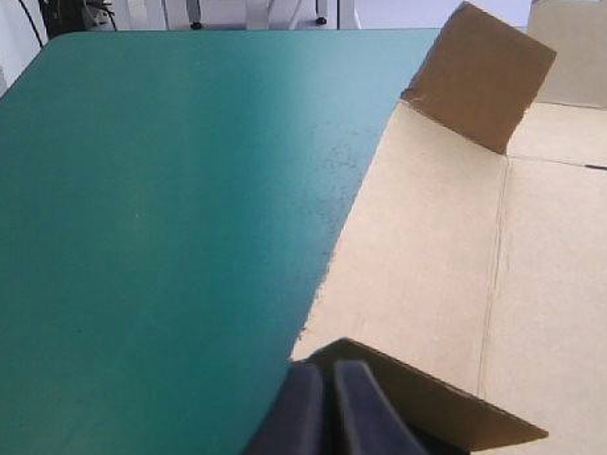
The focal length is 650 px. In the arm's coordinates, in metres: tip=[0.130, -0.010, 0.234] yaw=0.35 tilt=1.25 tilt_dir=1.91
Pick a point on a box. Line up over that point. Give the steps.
Box: at (562, 275)
Going straight down, the gripper lands: below the image
Gap right in the image ≈ 0.159 m
Gap up in the image ≈ 0.236 m
Image right, in the arm's axes = (cos(yaw), sin(yaw)) = (cos(0.35), sin(0.35)) = (0.939, 0.343)
Image up, in the arm's axes = (-sin(yaw), cos(yaw)) = (-0.343, 0.939)
Move = gap right × image right + gap up × image up = 0.159 × (0.939, 0.343) + 0.236 × (-0.343, 0.939) = (0.068, 0.276) m
Target = tip + move = (0.130, -0.010) + (0.068, 0.276) = (0.198, 0.266) m
Length of the move = √(0.068² + 0.276²) = 0.284 m
Lined up already (within 0.02 m)? 0.284 ≥ 0.02, so no
